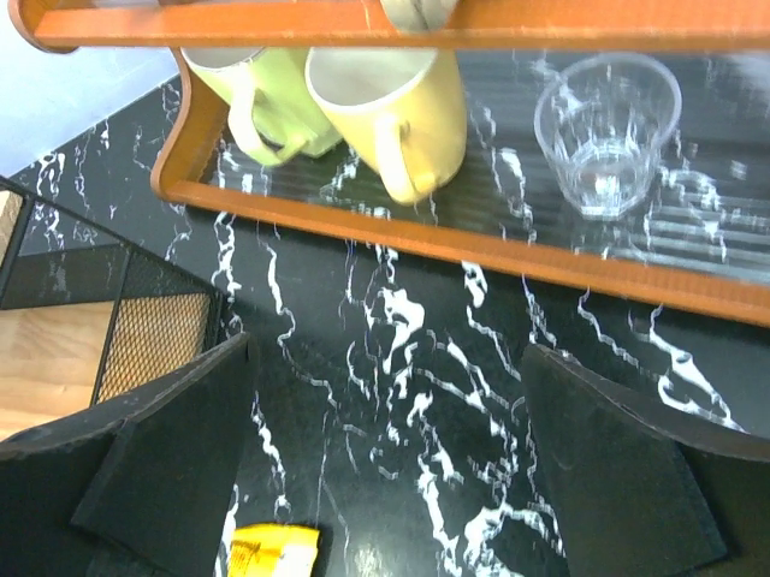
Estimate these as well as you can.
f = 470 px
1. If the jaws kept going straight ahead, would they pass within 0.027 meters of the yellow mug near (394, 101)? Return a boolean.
True
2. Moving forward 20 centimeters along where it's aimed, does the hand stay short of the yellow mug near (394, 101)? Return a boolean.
False
